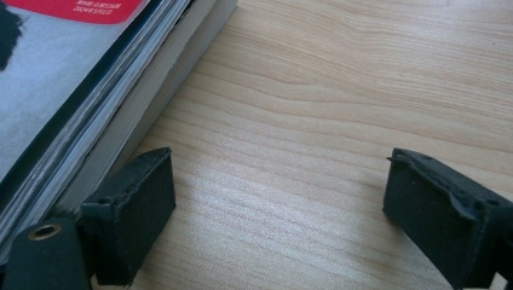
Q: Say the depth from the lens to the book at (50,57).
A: The book at (50,57) lies at roughly 8.7 cm from the camera.
